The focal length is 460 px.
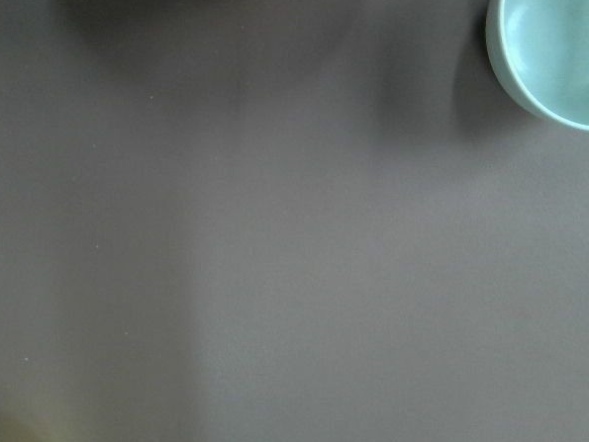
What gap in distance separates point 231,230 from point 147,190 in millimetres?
63

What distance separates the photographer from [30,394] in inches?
12.73

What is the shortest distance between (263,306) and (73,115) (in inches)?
7.19

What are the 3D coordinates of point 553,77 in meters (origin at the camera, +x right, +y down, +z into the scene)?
(0.179, -0.099, 0.316)

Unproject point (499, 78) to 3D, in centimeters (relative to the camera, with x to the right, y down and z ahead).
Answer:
(13.7, -9.5, 30.6)

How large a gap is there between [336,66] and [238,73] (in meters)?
0.066

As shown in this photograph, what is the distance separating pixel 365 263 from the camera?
1.085 ft

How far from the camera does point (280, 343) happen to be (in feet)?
1.094

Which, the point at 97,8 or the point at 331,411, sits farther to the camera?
the point at 331,411

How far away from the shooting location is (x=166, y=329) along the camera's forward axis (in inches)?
12.80

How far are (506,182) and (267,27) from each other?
200mm

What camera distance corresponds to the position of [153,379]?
1.081ft

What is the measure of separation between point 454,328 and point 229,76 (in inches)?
9.59

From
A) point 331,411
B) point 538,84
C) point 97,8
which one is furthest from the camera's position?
point 331,411

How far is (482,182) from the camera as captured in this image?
0.329 m

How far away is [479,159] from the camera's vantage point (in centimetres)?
32.7

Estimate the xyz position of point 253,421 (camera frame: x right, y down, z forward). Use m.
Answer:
(-0.030, 0.148, 0.340)

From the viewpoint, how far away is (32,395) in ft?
1.062

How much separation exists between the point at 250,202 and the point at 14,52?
18.1 centimetres

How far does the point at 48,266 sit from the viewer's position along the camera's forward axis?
0.312 m

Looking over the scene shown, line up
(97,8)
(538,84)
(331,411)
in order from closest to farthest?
1. (97,8)
2. (538,84)
3. (331,411)

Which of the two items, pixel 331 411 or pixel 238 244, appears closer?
pixel 238 244
